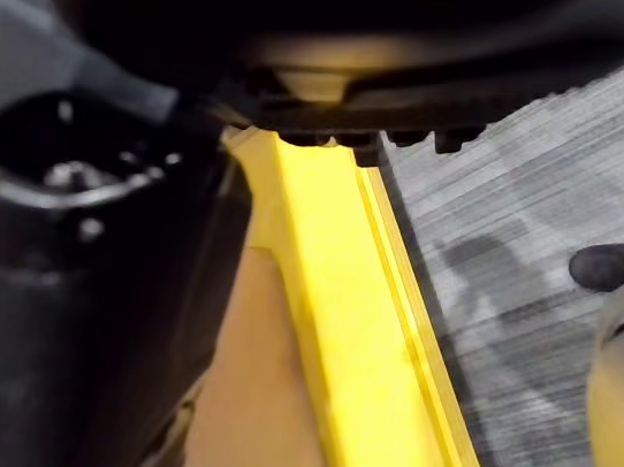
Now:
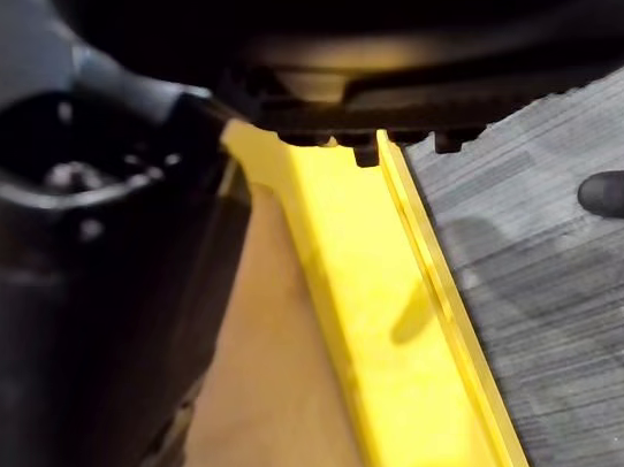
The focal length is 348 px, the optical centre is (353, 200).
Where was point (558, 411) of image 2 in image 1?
out of view
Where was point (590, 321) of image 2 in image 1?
[581, 398]
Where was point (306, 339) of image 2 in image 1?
[294, 410]
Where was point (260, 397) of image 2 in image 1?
out of view
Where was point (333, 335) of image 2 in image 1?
[321, 403]
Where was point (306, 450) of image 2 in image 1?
out of view
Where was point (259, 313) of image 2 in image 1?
[248, 384]
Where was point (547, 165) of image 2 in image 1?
[540, 234]
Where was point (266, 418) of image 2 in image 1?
out of view
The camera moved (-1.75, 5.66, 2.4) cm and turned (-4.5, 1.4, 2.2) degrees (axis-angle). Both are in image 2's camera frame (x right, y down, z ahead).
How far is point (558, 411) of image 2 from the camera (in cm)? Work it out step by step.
Same point in image 1: out of view, so can't triangulate
Depth by eye ~ 51.7 cm
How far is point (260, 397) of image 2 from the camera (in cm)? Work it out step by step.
Same point in image 1: out of view, so can't triangulate
Depth by eye ~ 33.8 cm
